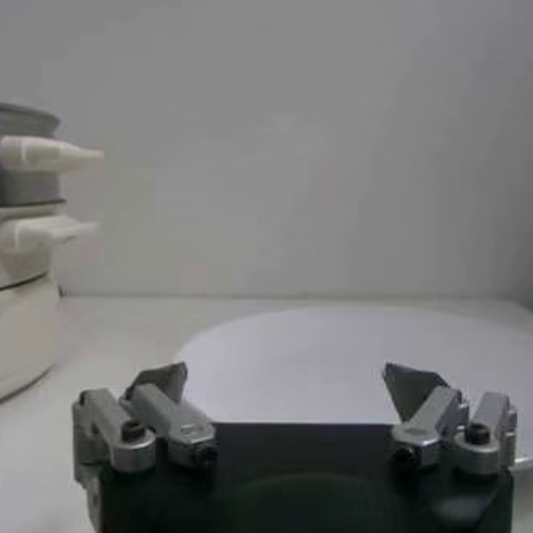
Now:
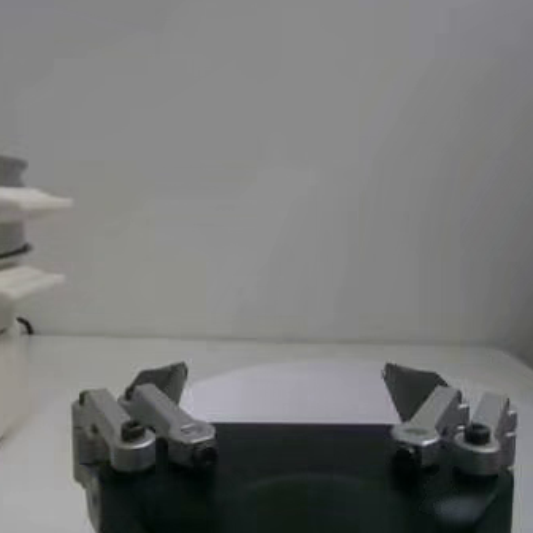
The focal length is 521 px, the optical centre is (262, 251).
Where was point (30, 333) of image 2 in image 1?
[63, 296]
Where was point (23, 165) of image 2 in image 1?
[57, 121]
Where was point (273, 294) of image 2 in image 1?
[288, 251]
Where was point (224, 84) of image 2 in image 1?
[236, 48]
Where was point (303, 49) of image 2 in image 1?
[312, 11]
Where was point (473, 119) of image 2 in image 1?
[479, 75]
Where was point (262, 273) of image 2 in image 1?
[277, 231]
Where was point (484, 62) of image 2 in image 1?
[490, 18]
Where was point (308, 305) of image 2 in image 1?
[322, 261]
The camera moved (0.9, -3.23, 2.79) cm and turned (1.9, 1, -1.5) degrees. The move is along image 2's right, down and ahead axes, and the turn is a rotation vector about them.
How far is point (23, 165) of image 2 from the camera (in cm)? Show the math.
In image 1: (57, 121)
Lens distortion: small
Without the rotation = (57, 121) rotated by (-1.9, -1, 1.5) degrees = (51, 133)
Shift in y = 133 - 165 = -32 px
Pixels from centre = 133 - 251 = -118 px
Depth = (focal length * move down - pixels from centre * move ahead) / shift = (521 * (-3.23) - (-118) * 2.79) / (-32) = (-1682.83 - (-329.22)) / (-32) = -1353.61 / (-32) = 42.3 cm
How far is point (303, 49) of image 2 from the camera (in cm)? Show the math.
In image 1: (312, 11)
Lens distortion: small
Without the rotation = (312, 11) rotated by (-1.9, -1, 1.5) degrees = (308, 33)
Shift in y = 33 - 49 = -16 px
Pixels from centre = 33 - 251 = -218 px
Depth = (focal length * move down - pixels from centre * move ahead) / shift = (521 * (-3.23) - (-218) * 2.79) / (-16) = (-1682.83 - (-608.22)) / (-16) = -1074.61 / (-16) = 67.2 cm
